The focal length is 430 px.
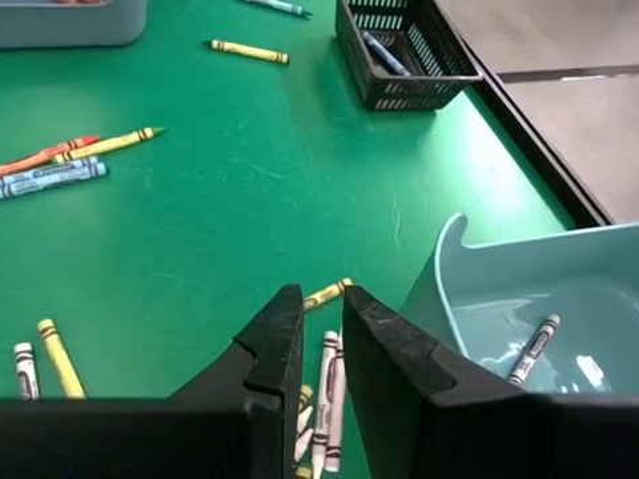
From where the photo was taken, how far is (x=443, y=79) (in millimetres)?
398

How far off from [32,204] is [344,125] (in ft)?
0.893

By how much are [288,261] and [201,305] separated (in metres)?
0.072

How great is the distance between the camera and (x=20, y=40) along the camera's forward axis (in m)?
0.362

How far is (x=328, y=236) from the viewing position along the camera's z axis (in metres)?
0.347

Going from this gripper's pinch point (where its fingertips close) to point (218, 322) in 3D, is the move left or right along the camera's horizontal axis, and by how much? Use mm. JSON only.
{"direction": "left", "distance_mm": 71}

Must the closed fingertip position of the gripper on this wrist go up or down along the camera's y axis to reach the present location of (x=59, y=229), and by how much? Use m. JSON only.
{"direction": "up", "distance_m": 0.025}

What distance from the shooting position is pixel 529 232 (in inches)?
15.67

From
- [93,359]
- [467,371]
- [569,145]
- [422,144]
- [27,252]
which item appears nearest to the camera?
[467,371]

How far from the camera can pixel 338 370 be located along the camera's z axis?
28.5 centimetres

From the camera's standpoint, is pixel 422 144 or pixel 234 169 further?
pixel 422 144

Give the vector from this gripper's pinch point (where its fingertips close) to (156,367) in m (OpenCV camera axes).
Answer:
(-0.105, 0.063, 0.156)

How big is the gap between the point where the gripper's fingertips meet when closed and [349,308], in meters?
0.014

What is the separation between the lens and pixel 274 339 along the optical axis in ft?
0.248

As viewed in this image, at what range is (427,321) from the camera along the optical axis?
22.2 centimetres

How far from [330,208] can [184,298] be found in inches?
5.51

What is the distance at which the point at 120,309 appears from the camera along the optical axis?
0.278 metres

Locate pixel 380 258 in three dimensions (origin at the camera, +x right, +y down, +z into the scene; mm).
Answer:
(47, 15, 347)

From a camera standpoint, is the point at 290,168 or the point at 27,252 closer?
the point at 27,252

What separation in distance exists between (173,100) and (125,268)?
17.2cm

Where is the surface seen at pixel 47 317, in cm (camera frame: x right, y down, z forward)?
(-17.4, 5.0, 26.4)

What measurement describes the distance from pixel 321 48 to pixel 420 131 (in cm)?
14.4

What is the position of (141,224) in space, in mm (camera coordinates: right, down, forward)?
(-132, -12, 314)

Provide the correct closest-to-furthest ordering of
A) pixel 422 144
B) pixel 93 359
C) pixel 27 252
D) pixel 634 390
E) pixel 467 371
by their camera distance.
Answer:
pixel 467 371
pixel 93 359
pixel 27 252
pixel 634 390
pixel 422 144

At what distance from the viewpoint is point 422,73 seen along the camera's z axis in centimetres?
48.0

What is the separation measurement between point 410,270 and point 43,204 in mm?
282

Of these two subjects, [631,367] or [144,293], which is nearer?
[144,293]
